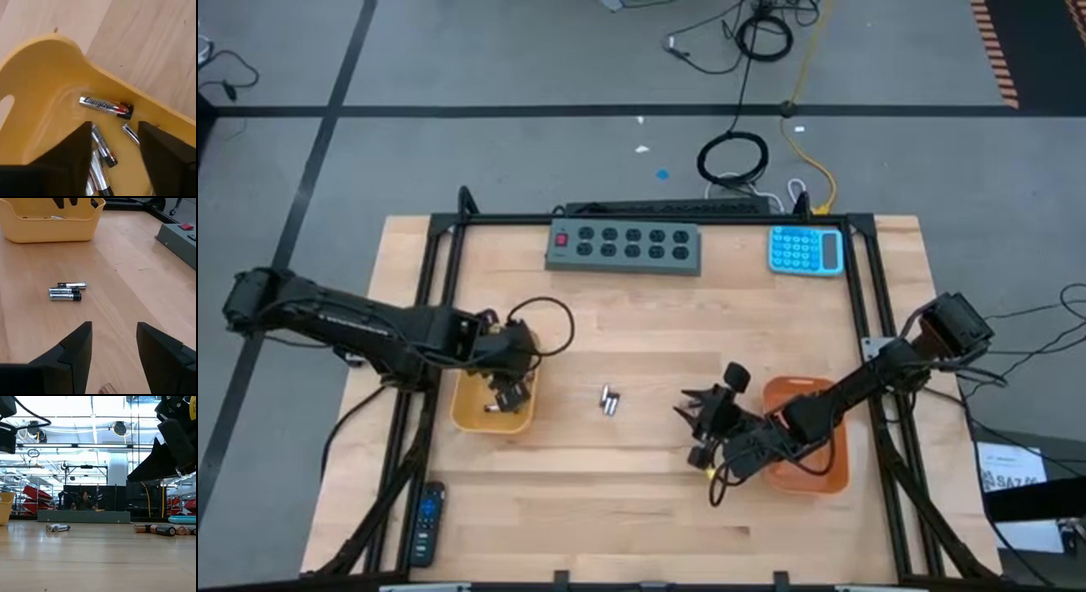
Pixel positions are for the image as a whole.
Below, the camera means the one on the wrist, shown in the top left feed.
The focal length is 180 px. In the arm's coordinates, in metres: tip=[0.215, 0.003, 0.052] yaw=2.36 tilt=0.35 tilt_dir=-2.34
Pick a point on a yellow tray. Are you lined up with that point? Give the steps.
Yellow tray: at (32, 81)
Going straight down, the gripper lands at: (110, 119)
Offset right in the image ~ -0.059 m
Offset up in the image ~ 0.032 m
Image right, in the arm's axes = (cos(yaw), sin(yaw)) = (cos(2.36), sin(2.36)) = (-0.710, 0.704)
Image up, in the arm's axes = (-sin(yaw), cos(yaw)) = (-0.704, -0.710)
Move = offset right * image right + offset up * image up = -0.059 * (-0.710, 0.704) + 0.032 * (-0.704, -0.710) = (0.019, -0.064) m
Goal = tip + move = (0.215, 0.003) + (0.019, -0.064) = (0.234, -0.061) m
Length of the move = sqrt(0.019**2 + (-0.064)**2) = 0.067 m
Lined up (within 0.02 m)? 0.067 >= 0.02, so no
